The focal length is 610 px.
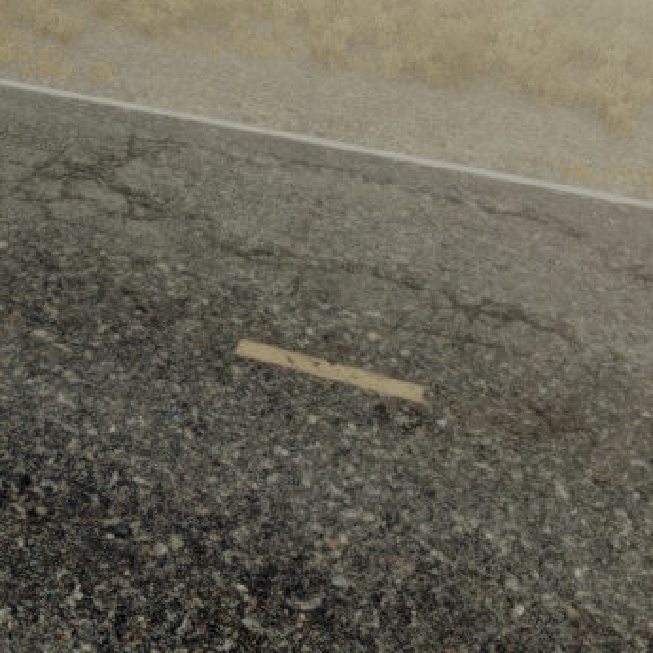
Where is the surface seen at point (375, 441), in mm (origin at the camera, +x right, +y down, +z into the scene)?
(359, 921, 4888)

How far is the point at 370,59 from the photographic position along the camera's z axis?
980 cm

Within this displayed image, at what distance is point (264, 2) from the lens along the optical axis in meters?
11.1

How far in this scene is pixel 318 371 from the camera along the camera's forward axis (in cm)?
527

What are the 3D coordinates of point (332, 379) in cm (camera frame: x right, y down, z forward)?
(2, 46, 523)

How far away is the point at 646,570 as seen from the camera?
449 cm

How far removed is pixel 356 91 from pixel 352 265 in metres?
4.03

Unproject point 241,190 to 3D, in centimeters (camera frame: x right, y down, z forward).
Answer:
(-101, -156, 691)

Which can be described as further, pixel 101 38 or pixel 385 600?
pixel 101 38

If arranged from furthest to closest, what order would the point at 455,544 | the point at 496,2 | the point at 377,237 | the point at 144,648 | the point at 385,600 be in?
the point at 496,2
the point at 377,237
the point at 455,544
the point at 385,600
the point at 144,648

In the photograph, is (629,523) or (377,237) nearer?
(629,523)

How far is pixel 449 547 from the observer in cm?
441

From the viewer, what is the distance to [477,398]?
5.28m

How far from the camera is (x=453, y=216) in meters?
6.98

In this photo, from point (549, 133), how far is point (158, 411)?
265 inches

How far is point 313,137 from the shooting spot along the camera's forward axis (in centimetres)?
792

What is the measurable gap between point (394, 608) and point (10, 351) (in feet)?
12.3

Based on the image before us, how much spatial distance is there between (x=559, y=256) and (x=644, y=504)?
277cm

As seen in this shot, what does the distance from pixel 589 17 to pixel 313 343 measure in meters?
8.68

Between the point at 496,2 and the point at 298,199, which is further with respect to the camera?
the point at 496,2

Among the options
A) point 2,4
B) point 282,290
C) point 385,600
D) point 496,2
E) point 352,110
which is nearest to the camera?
point 385,600

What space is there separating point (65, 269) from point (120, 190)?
1.38 metres

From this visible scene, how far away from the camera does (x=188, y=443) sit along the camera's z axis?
4.67m
